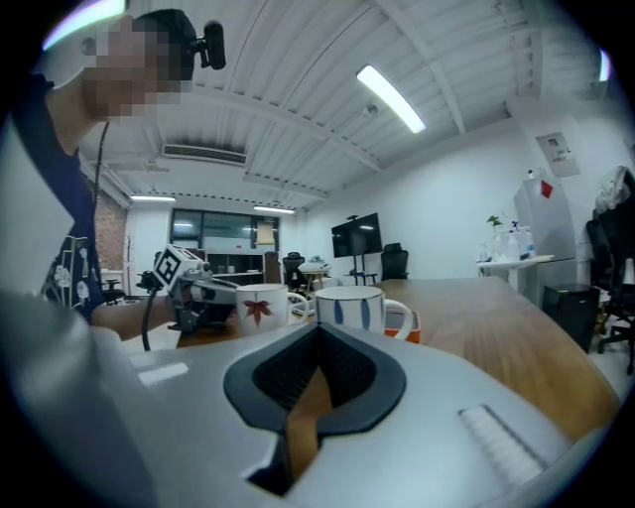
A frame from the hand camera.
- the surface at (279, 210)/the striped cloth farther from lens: Striped cloth not found.
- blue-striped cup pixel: (350, 306)
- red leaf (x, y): (262, 306)
